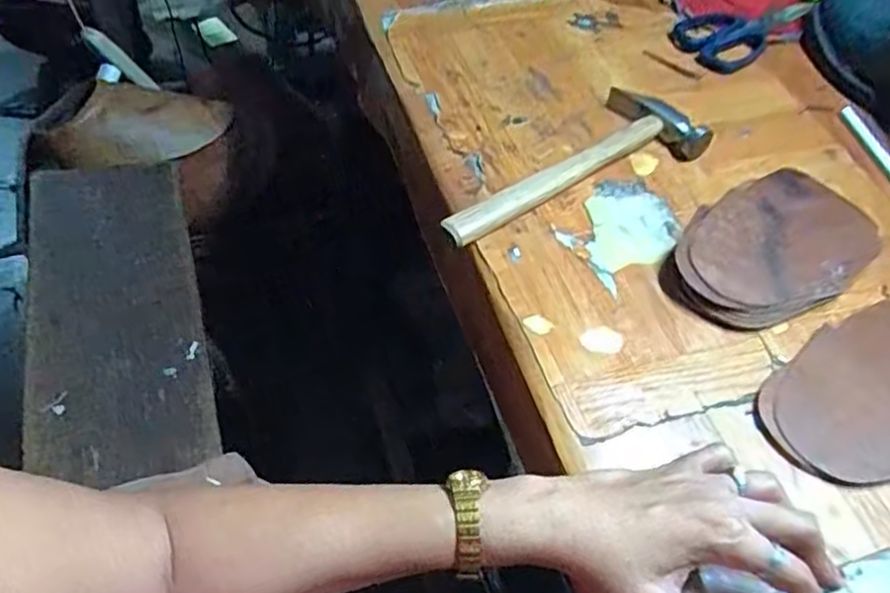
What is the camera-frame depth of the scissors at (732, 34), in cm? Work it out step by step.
Edge pixels: (671, 26), (811, 10)
Real span parallel to the image plane ≈ 13.9 cm
Apparent span = √((811 - 671)² + (26 - 10)²) = 141 px
Focal length ≈ 680 px
Depth = focal length · real span / apparent span = 680 · 13.9 / 141 = 67.0 cm
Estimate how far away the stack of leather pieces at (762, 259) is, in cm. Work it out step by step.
Edge pixels: (678, 298), (861, 210)
Real span parallel to the image plane ≈ 14.8 cm
Apparent span = √((861 - 678)² + (298 - 210)²) = 203 px
Depth = focal length · real span / apparent span = 680 · 14.8 / 203 = 49.6 cm
